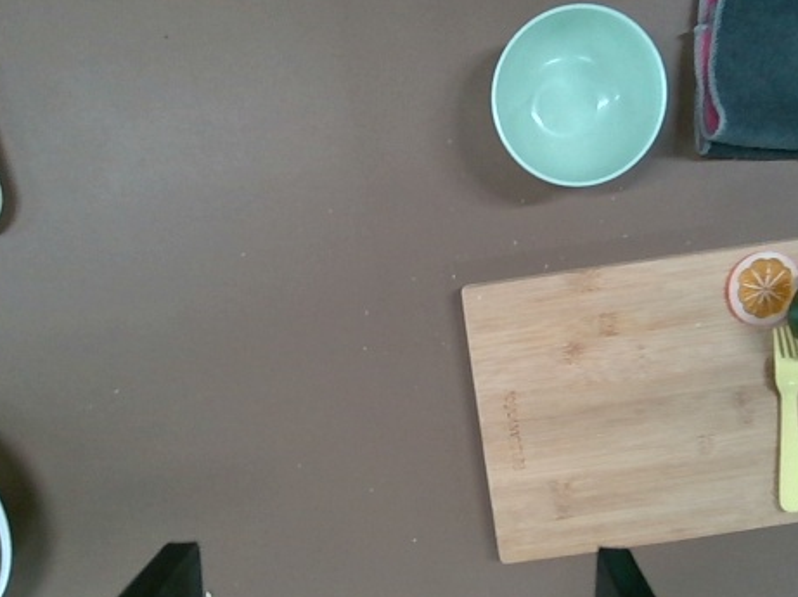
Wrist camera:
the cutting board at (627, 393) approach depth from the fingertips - 14.5 in
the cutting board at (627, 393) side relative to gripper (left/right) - right
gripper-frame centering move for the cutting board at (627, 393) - right 6.2 in, then down 1.7 in
